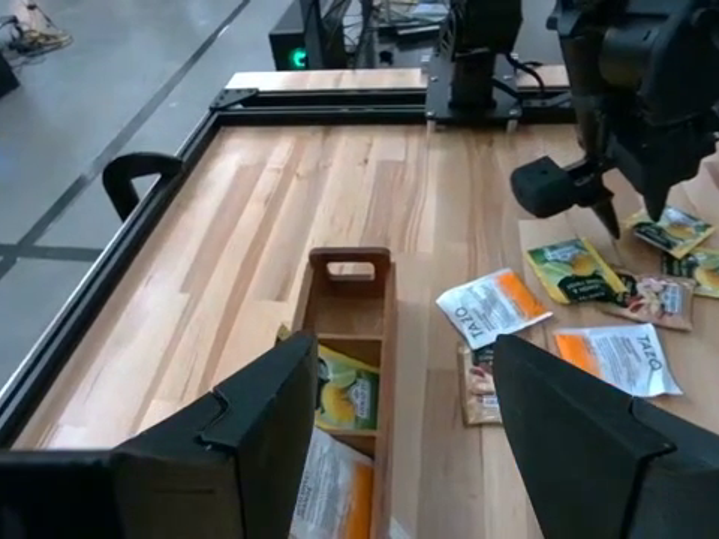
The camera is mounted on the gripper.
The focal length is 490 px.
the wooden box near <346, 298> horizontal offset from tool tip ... 3.4 centimetres to the left
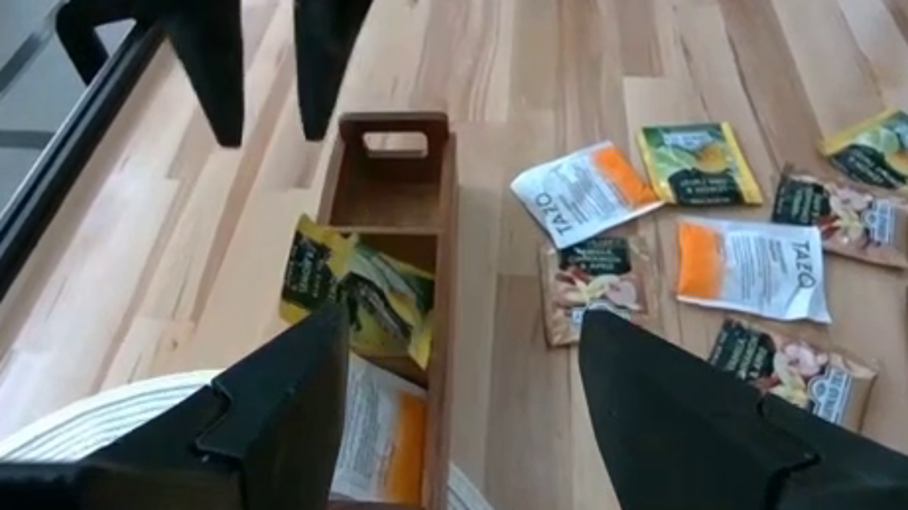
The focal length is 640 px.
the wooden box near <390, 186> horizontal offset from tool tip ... 3.1 centimetres to the left
